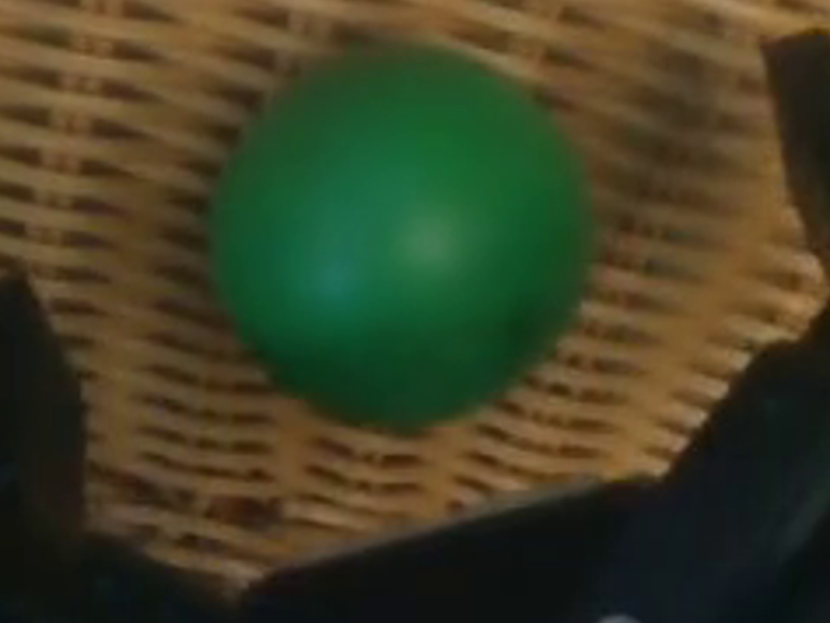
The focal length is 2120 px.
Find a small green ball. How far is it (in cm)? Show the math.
Position in the image: (404, 229)
Opposite edges: (265, 355), (542, 108)
Span in the image = √((542 − 265)² + (355 − 108)²) = 371 px
Real span ≈ 4.1 cm
Distance = focal length × real span ÷ span in the image = 2120 × 4.1 ÷ 371 = 23.4 cm
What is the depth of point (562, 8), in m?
0.251
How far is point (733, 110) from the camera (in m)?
0.258
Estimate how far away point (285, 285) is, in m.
0.238
